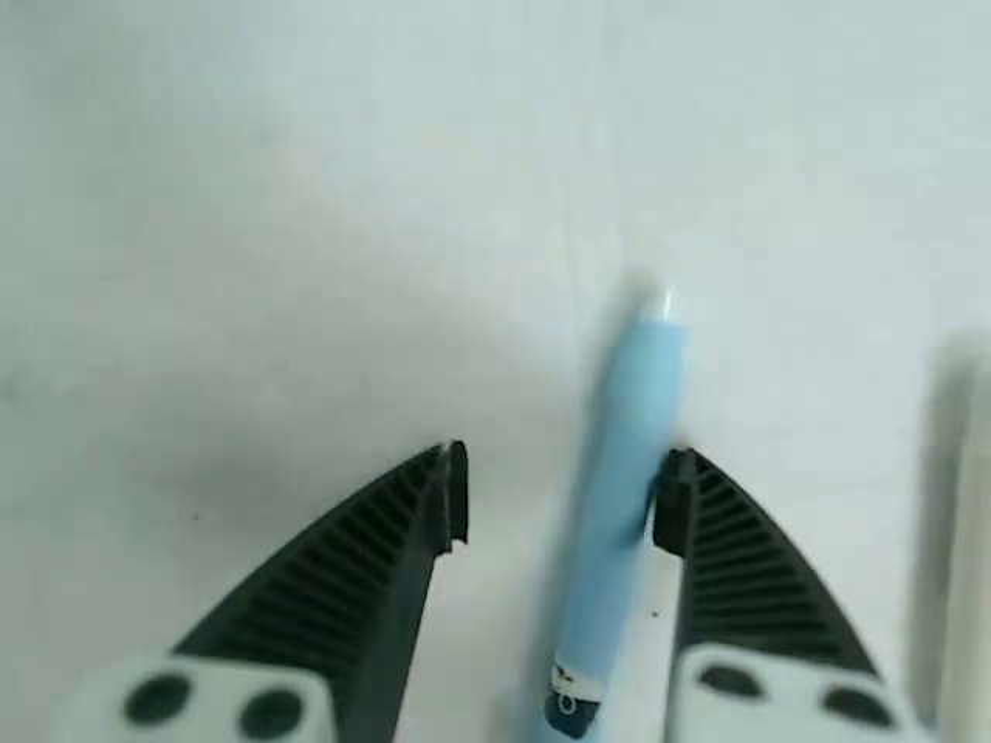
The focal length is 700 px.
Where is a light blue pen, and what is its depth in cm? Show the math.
Position in the image: (641, 393)
Opposite edges: (582, 512), (645, 526)
Size in pixels = √((645 − 582)² + (526 − 512)²) = 65 px
Real size ≈ 1.2 cm
Distance from the camera = focal length × real size ÷ size in pixels = 700 × 1.2 ÷ 65 = 12.9 cm
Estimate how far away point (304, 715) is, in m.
0.073
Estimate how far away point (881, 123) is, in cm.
11.1
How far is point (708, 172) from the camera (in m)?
0.114
